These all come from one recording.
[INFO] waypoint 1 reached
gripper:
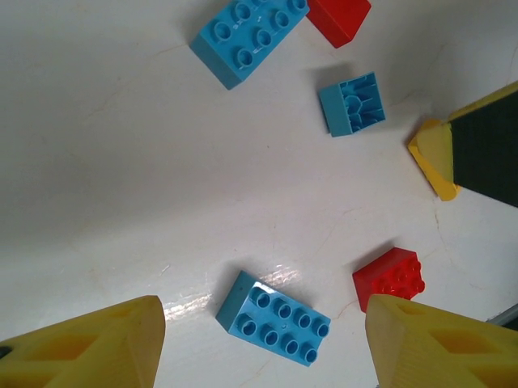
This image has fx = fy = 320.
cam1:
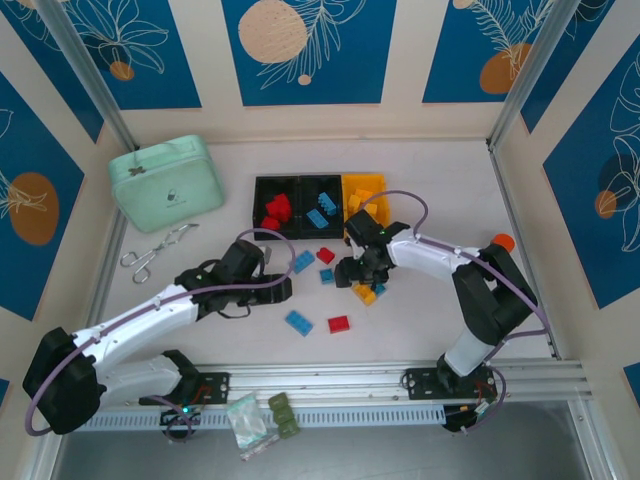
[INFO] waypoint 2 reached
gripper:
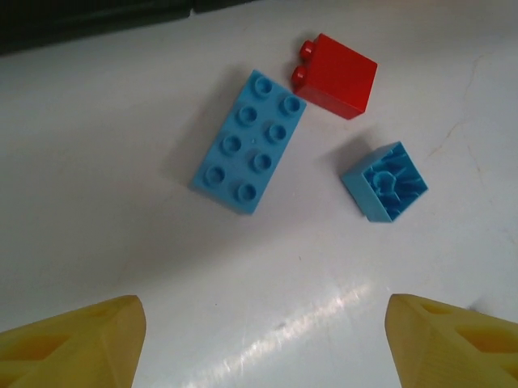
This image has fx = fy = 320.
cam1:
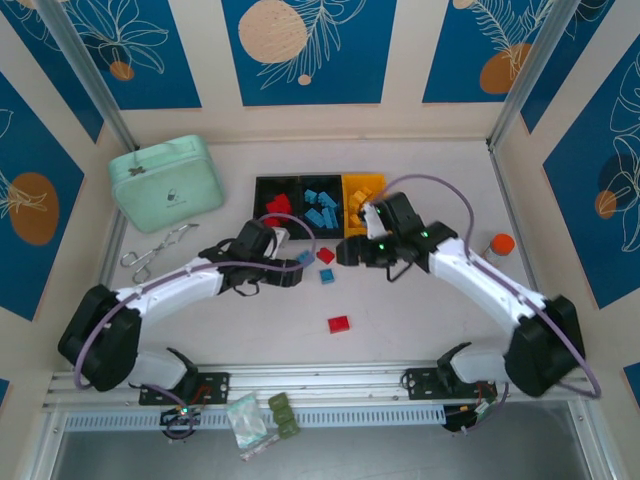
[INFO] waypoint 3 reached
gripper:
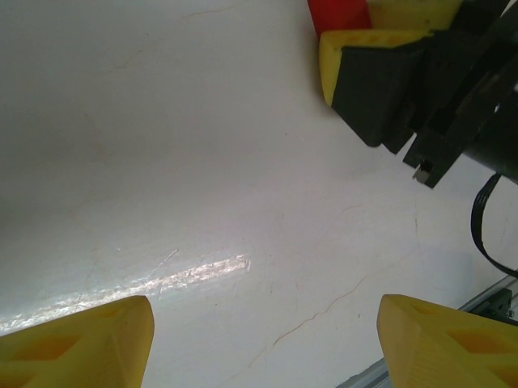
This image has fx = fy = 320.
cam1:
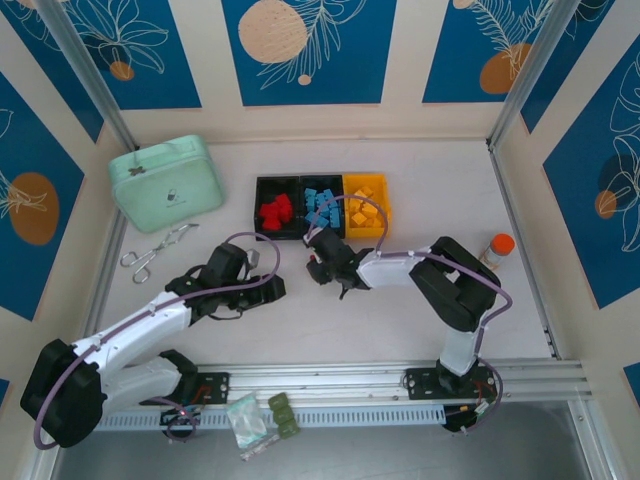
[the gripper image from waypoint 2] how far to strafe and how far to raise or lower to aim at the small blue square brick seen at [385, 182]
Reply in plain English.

2.7 in right and 0.0 in up to line up with the small blue square brick seen at [385, 182].

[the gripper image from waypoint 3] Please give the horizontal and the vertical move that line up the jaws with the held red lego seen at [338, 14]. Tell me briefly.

Just 1.7 in right and 3.4 in up.

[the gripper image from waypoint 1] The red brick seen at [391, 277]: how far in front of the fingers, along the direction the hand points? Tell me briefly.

Approximately 4.2 in.

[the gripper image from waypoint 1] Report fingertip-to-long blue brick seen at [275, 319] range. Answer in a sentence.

I'd put it at 3.7 in.

